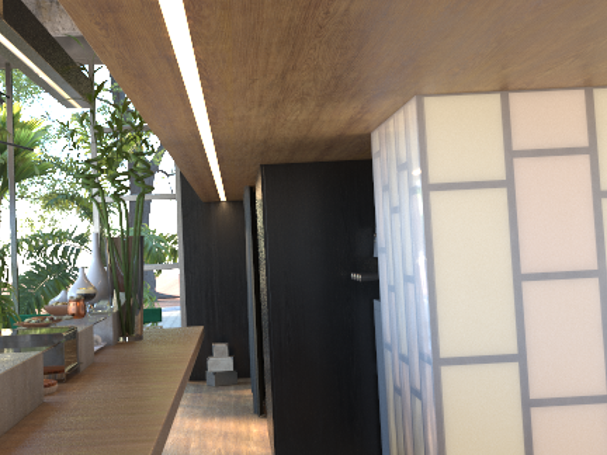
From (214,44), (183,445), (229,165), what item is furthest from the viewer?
(183,445)

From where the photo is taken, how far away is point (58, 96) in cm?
638

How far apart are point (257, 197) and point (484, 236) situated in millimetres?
4968

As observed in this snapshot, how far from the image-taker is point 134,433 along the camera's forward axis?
3060 millimetres

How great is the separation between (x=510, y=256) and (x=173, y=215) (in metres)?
10.1

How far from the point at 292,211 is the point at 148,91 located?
4124mm

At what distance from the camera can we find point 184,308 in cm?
1451

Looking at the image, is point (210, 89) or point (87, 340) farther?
point (87, 340)

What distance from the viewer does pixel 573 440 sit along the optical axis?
15.6ft

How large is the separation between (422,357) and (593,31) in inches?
74.5

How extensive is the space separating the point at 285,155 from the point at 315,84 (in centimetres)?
329

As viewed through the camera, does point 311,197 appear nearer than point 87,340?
No

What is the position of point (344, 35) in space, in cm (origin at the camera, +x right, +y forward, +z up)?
(11, 327, 51)

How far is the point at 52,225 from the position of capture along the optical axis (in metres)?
14.5

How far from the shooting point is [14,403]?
3.32 m

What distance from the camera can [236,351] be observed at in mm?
14364

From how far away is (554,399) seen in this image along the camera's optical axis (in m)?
4.75

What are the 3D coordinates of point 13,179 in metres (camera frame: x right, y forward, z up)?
(-3.38, 14.43, 0.57)

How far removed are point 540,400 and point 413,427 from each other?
0.76m

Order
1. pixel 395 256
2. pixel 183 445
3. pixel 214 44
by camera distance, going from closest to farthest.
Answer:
pixel 214 44, pixel 395 256, pixel 183 445

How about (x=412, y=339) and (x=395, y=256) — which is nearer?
(x=412, y=339)

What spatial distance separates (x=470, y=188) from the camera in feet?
15.6

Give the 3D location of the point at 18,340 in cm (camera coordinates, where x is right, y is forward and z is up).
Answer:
(-98, 433, -39)
